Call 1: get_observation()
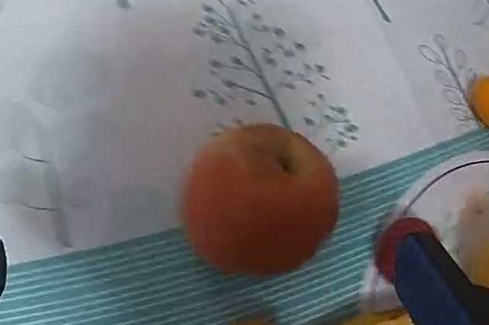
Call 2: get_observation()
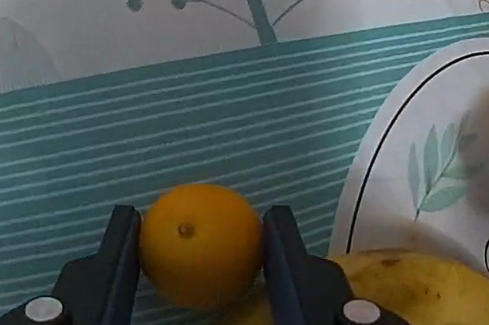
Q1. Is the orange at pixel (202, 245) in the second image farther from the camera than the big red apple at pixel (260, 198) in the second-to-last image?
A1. no

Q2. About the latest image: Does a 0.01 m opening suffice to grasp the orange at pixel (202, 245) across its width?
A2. no

